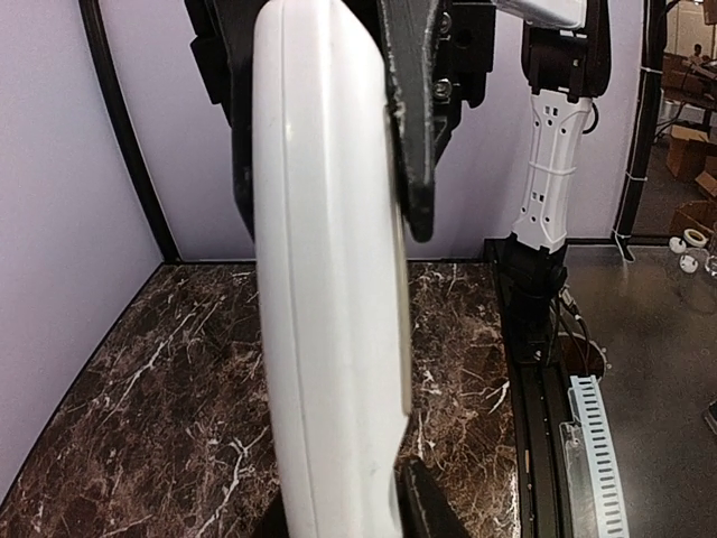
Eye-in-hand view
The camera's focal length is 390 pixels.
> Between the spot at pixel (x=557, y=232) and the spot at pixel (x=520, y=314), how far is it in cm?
Around 15.1 cm.
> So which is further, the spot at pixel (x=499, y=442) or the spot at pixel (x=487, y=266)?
The spot at pixel (x=487, y=266).
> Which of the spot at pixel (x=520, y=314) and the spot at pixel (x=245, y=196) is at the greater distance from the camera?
The spot at pixel (x=520, y=314).
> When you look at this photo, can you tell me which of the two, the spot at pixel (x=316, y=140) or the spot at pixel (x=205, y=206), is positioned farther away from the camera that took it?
The spot at pixel (x=205, y=206).
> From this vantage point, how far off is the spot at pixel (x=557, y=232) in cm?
Around 42.0 cm.
